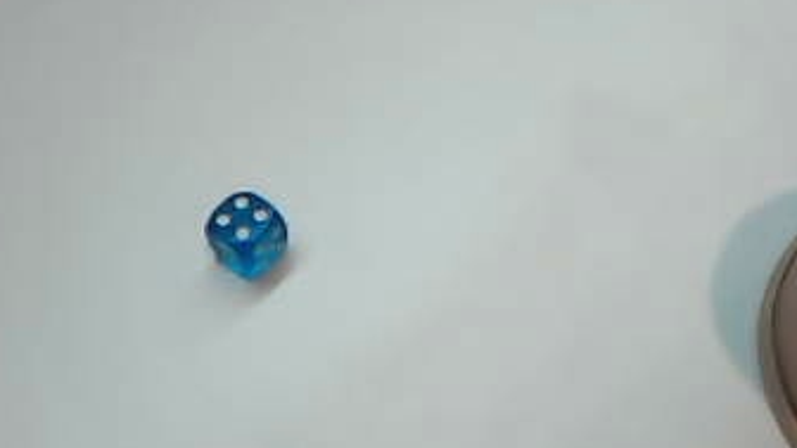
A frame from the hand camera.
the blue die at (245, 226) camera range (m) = 0.20
